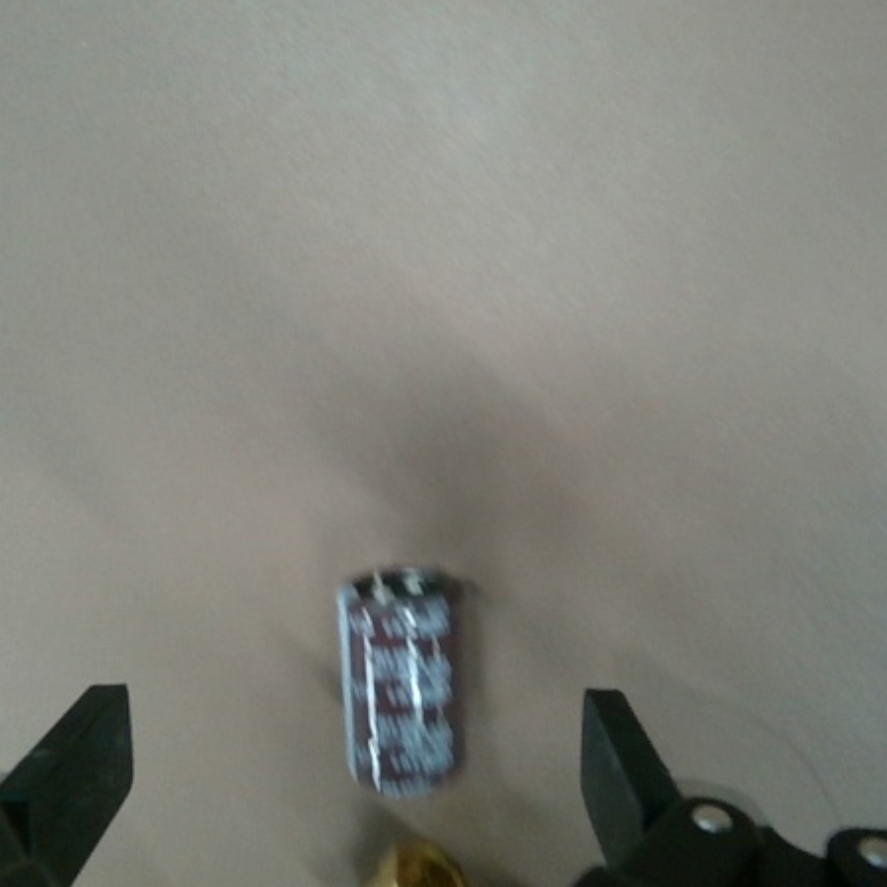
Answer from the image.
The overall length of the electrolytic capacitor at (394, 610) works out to 5 centimeters.
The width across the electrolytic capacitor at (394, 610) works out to 3 centimeters.
